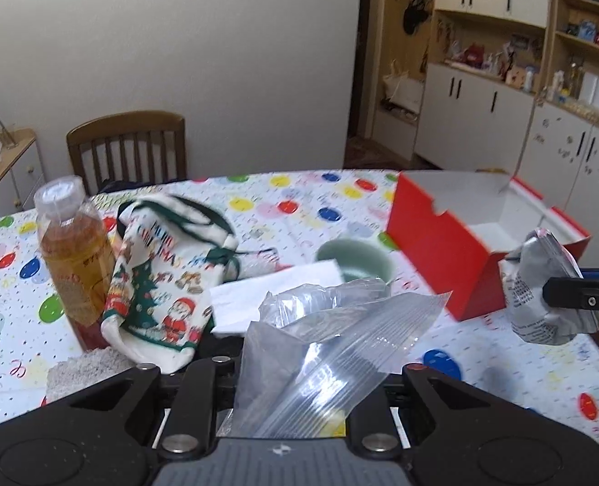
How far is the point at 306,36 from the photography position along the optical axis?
1148mm

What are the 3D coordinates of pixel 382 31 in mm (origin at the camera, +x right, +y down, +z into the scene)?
(776, -1926, 2598)

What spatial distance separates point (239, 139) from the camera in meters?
1.292

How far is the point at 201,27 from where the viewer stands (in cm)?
98.6

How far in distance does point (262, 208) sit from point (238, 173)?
33.64 inches

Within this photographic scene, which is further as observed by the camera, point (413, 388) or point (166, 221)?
point (166, 221)

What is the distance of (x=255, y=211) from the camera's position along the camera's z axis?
55.8 centimetres

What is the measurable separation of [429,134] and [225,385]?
9.042 ft

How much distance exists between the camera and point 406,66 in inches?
109.33

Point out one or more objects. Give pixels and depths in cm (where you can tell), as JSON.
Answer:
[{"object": "tea bottle", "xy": [74, 248], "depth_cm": 22.3}, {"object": "balloon-print worktop", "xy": [330, 203], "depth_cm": 60.1}, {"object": "clear zip bag", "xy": [319, 350]}]

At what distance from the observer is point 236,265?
358 mm

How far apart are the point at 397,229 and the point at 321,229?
0.386 feet

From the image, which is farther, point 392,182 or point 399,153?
point 399,153

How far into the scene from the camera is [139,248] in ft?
0.997

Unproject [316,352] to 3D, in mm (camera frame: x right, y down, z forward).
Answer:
(4, 27, 81)

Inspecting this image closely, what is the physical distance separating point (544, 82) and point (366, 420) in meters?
2.281

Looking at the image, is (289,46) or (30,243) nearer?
(30,243)

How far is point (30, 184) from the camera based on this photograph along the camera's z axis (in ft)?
2.775
